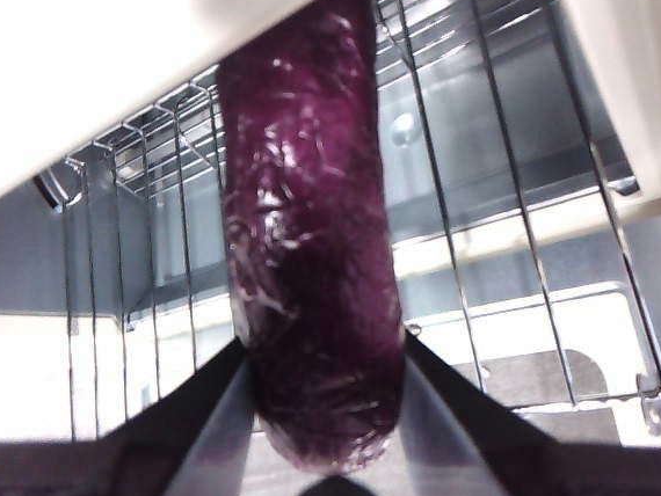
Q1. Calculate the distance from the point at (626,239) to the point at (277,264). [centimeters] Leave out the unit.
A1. 13.0

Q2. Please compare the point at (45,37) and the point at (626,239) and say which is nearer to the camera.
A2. point at (45,37)

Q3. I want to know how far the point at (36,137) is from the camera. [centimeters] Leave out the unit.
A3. 8.4

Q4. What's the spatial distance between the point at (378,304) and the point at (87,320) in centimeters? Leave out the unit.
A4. 21.8

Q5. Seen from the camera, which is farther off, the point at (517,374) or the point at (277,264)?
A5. point at (517,374)

